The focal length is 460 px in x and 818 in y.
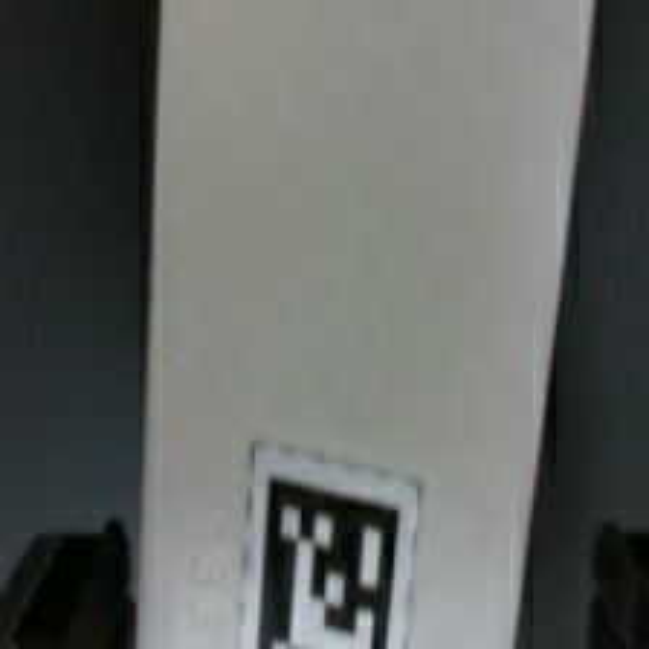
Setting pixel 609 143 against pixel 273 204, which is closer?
pixel 273 204

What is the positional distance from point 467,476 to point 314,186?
33 mm

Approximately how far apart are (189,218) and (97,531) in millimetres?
60

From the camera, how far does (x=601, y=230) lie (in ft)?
0.31

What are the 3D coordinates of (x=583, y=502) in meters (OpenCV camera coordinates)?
(0.055, 0.022, 0.099)

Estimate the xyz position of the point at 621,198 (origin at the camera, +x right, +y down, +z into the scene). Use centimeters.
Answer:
(5.9, -1.4, 9.3)

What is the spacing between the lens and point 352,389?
0.218 ft

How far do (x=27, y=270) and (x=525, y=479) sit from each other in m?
0.10

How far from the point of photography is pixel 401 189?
0.06 meters

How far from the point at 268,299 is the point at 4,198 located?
0.07m

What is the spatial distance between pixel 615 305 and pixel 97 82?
109 mm

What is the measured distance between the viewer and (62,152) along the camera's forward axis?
0.310 feet

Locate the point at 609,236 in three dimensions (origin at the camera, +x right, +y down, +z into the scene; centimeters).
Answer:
(5.7, -1.0, 9.4)

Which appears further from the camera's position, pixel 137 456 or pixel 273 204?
pixel 137 456

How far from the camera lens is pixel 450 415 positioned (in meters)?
0.07

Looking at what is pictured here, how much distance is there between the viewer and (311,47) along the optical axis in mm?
62

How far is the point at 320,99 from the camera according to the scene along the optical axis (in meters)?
0.06

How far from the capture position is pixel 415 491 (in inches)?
2.66

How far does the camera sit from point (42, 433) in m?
0.10
